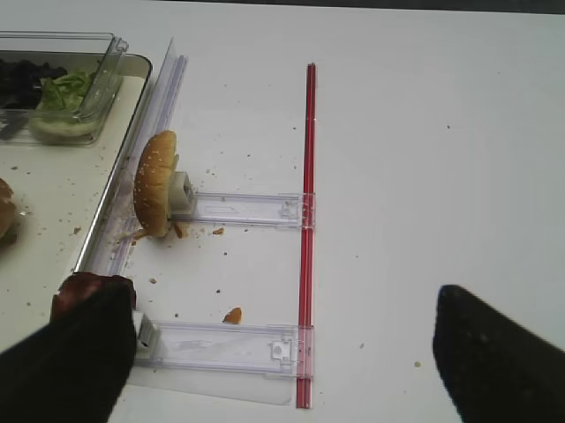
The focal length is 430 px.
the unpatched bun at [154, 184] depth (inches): 13.2
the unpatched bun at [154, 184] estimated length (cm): 8.6
